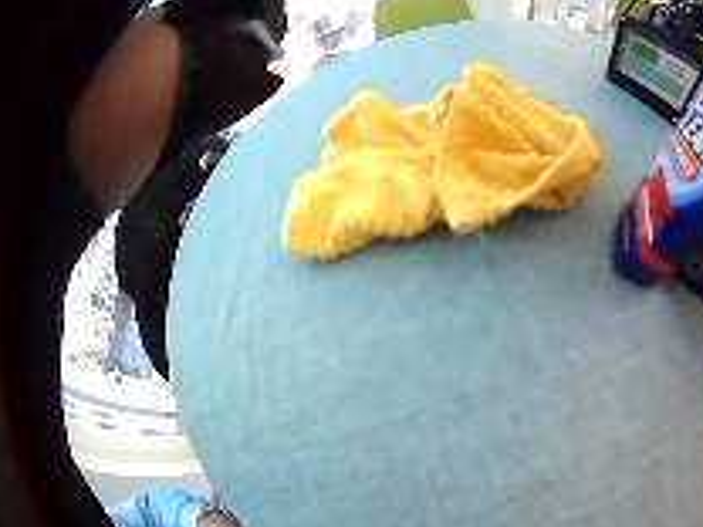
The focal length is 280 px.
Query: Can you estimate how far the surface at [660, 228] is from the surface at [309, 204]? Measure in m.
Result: approx. 0.238 metres
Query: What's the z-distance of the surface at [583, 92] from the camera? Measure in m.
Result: approx. 0.197 metres
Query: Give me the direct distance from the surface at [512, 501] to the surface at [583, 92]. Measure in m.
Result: approx. 0.389 metres
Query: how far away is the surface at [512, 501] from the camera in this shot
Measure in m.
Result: approx. 0.092 metres
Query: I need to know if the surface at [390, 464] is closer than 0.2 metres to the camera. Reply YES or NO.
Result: YES
